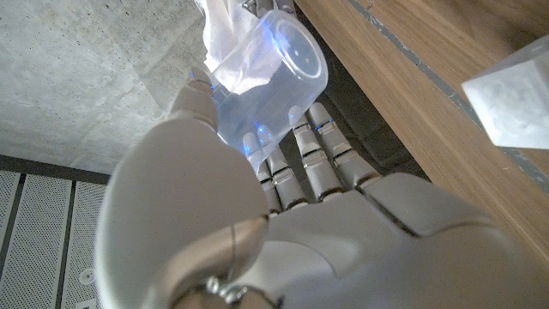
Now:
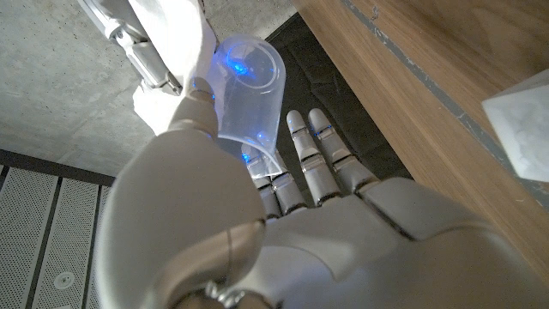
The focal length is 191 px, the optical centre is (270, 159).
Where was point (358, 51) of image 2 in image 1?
[356, 37]
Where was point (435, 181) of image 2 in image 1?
[432, 157]
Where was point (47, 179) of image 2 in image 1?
[62, 184]
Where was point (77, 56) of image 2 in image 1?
[81, 62]
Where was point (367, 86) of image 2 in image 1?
[366, 71]
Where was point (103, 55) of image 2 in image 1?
[106, 59]
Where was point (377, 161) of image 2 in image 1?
[378, 143]
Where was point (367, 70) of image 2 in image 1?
[365, 56]
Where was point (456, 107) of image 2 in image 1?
[447, 87]
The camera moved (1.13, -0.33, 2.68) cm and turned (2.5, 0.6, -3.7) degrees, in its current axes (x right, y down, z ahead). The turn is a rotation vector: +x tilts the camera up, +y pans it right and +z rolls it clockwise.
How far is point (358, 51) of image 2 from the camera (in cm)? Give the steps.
Same point in image 1: (356, 37)
Lens distortion: small, but non-square pixels can throw off triangulation
Estimated depth ≈ 41.0 cm
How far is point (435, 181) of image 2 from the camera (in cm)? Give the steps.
Same point in image 1: (432, 157)
Lens distortion: small
Without the rotation = (432, 157) rotated by (-2.5, -0.6, 3.7) degrees = (428, 176)
Parallax in x = 428 − 435 = -7 px, too small to triangulate
Estimated depth ≈ 34.8 cm
